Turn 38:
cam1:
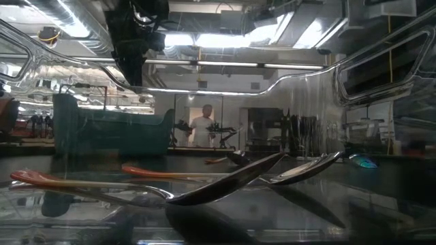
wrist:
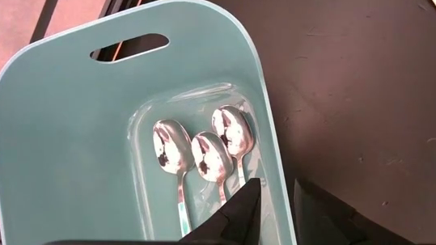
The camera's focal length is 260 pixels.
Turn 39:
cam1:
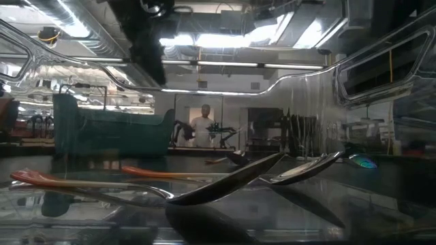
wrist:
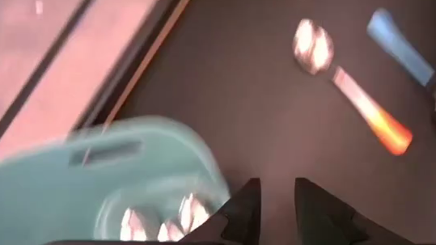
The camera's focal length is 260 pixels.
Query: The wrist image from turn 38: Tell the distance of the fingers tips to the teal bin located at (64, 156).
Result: 0.20 meters
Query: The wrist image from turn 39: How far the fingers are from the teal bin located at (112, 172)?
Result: 0.19 meters
